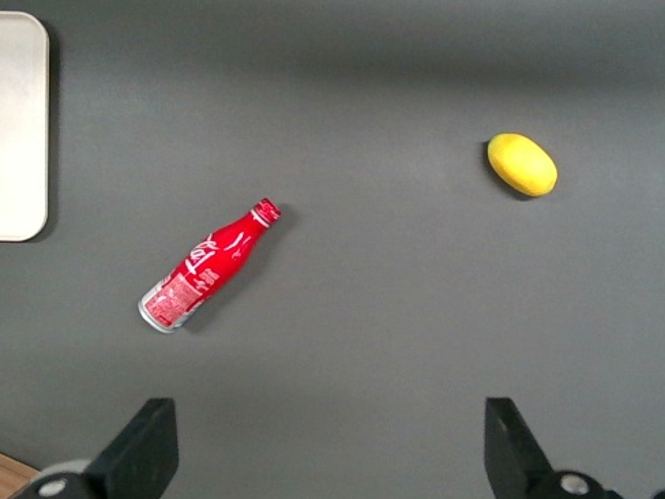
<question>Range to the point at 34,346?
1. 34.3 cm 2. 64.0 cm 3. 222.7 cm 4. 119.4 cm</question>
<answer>2.</answer>
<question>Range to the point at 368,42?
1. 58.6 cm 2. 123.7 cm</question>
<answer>1.</answer>
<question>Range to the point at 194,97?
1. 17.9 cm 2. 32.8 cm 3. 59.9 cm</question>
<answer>3.</answer>
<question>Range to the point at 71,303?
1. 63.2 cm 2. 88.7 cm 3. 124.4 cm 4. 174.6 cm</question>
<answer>1.</answer>
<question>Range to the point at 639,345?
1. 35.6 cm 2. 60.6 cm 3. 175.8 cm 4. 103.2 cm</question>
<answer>2.</answer>
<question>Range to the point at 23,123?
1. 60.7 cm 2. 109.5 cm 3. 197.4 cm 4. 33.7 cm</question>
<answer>1.</answer>
